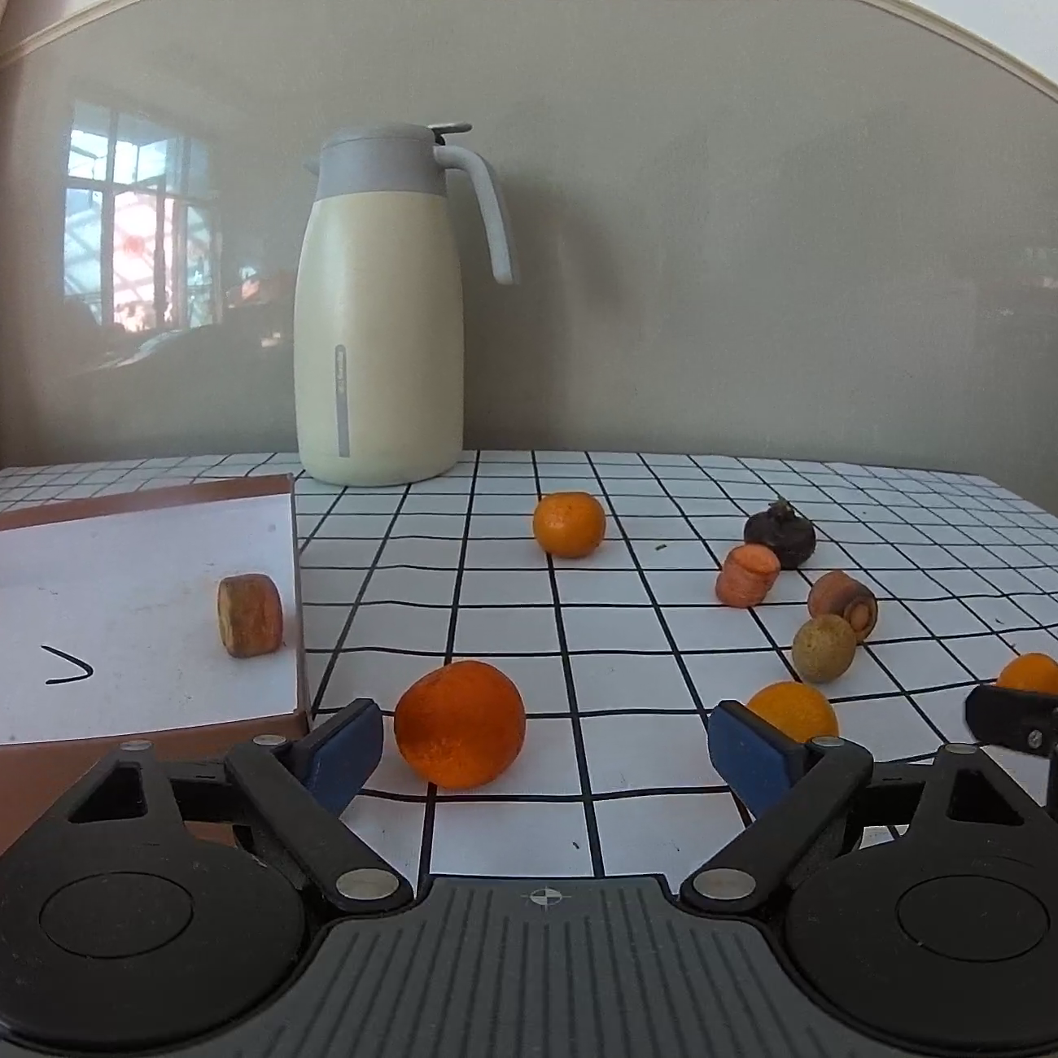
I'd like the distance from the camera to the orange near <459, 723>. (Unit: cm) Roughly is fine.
16 cm

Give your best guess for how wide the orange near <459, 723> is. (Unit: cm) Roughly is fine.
4 cm

